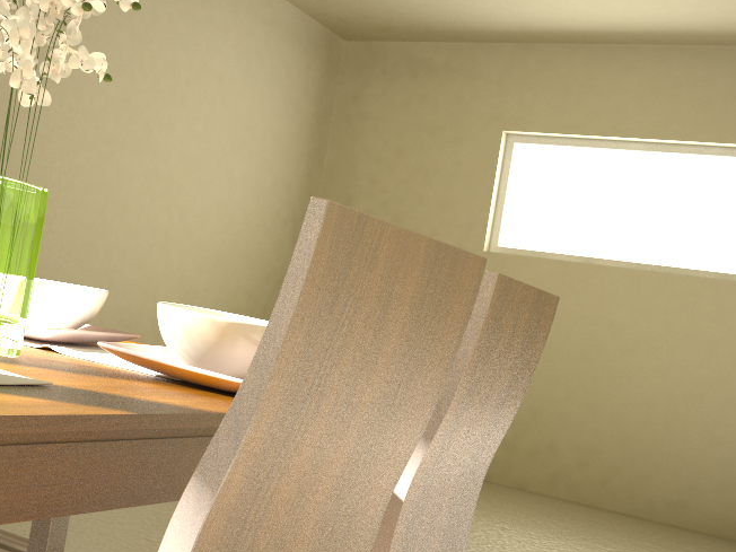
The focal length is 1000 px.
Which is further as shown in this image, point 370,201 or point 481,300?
point 370,201

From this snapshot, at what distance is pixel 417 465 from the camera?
4.29 ft

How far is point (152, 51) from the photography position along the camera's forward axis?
569 cm

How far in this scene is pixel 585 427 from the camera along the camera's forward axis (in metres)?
6.45

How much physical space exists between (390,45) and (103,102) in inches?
106

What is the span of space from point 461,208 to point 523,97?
2.83 feet

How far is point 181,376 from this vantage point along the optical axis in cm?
143

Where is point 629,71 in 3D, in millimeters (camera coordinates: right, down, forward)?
(1703, -1334, 6592)

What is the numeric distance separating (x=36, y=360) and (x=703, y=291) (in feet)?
17.8

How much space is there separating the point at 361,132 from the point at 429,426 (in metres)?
6.26

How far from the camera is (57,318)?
1768mm

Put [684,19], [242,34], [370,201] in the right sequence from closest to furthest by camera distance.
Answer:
[684,19] → [242,34] → [370,201]

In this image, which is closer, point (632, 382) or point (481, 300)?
point (481, 300)

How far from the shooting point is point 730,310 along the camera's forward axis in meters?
6.15

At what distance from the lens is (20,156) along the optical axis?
4.93 metres

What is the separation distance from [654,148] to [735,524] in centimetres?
239

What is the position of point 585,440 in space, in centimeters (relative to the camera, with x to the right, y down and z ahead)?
(139, 105, 644)

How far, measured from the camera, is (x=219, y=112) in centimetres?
632

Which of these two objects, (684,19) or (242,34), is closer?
(684,19)

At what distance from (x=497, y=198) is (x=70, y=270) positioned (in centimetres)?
305

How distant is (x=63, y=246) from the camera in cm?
526

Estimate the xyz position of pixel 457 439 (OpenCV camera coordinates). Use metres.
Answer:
(0.12, 0.23, 1.40)

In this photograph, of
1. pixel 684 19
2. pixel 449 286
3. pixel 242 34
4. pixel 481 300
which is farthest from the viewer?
pixel 242 34
